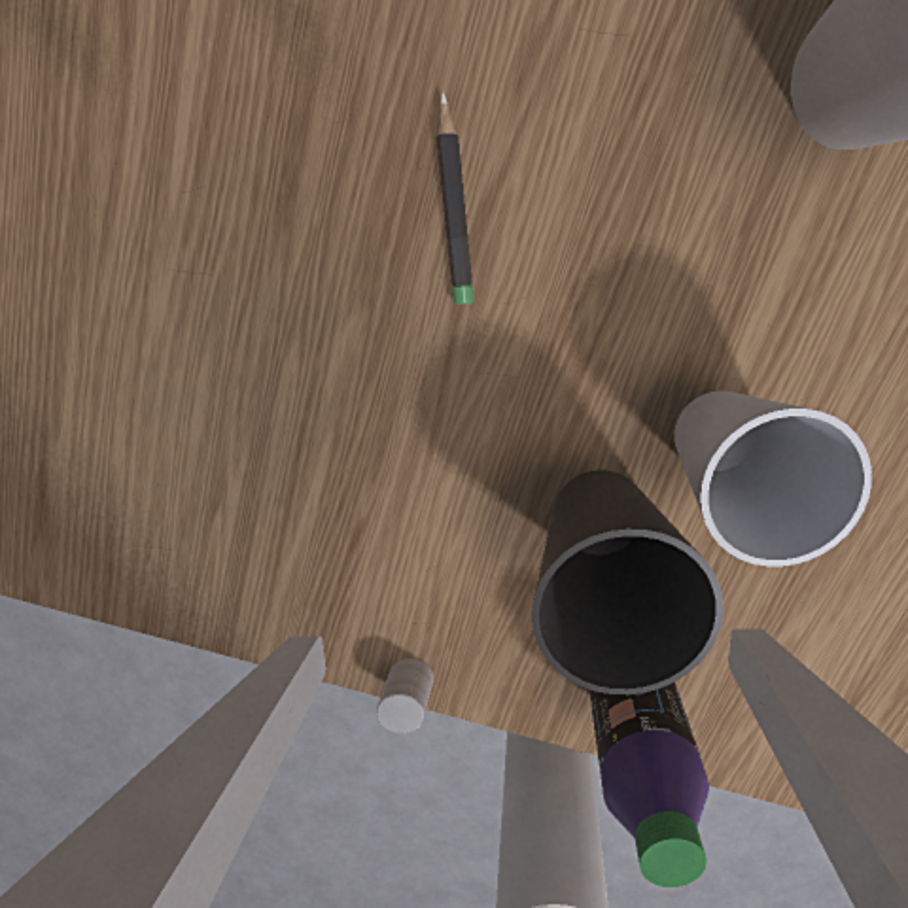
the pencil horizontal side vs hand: left
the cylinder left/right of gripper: left
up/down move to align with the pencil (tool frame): up 106 millimeters
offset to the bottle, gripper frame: right 61 millimeters, down 159 millimeters, forward 116 millimeters
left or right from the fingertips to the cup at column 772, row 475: right
